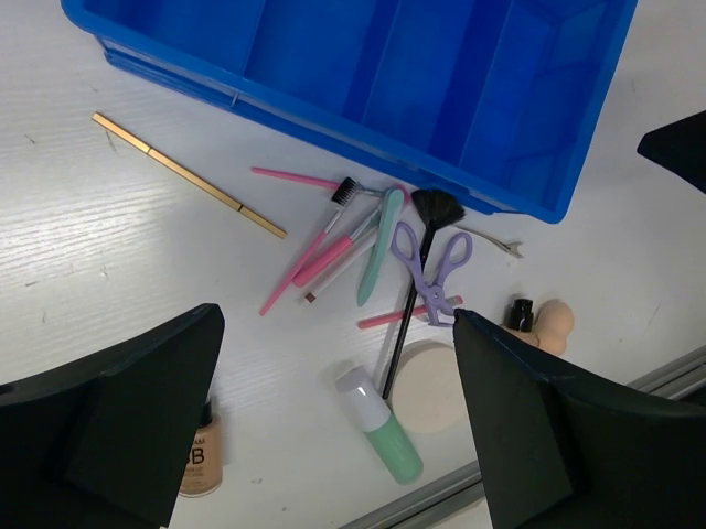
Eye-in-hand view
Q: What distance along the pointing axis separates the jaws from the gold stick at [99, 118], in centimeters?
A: 18.0
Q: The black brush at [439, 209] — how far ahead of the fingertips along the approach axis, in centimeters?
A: 20.5
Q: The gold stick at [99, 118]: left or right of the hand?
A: left
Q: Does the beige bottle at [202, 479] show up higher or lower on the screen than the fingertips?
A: Lower
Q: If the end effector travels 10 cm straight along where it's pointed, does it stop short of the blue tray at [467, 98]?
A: Yes
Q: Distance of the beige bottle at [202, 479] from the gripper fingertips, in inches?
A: 9.6
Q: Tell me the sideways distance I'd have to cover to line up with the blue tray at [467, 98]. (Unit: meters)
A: right: 0.094
